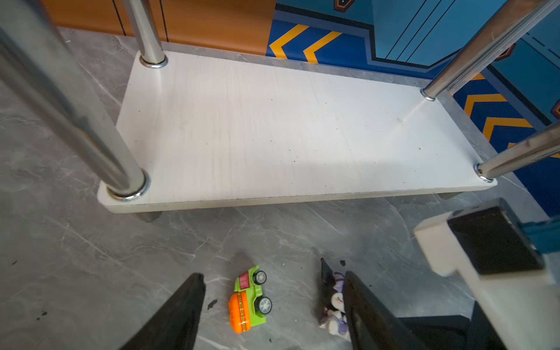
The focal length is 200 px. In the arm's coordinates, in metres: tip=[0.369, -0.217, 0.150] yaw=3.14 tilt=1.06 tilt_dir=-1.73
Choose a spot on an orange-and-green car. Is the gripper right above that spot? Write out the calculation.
Orange-and-green car: at (249, 305)
Spot straight below the gripper: (240, 295)
Offset right in the image ≈ 0.010 m
Offset up in the image ≈ -0.007 m
Image right, in the arm's axes = (cos(yaw), sin(yaw)) = (cos(3.14), sin(3.14)) = (-1.000, 0.002)
Image up, in the arm's axes = (-sin(yaw), cos(yaw)) = (-0.002, -1.000)
Move = offset right × image right + offset up × image up = 0.010 × (-1.000, 0.002) + (-0.007) × (-0.002, -1.000) = (-0.010, 0.007) m
Goal = tip + move = (0.369, -0.217) + (-0.010, 0.007) = (0.359, -0.210) m
Distance to move = √((-0.010)² + 0.007²) = 0.012 m
Lined up (within 0.02 m)? 0.012 < 0.02, so yes
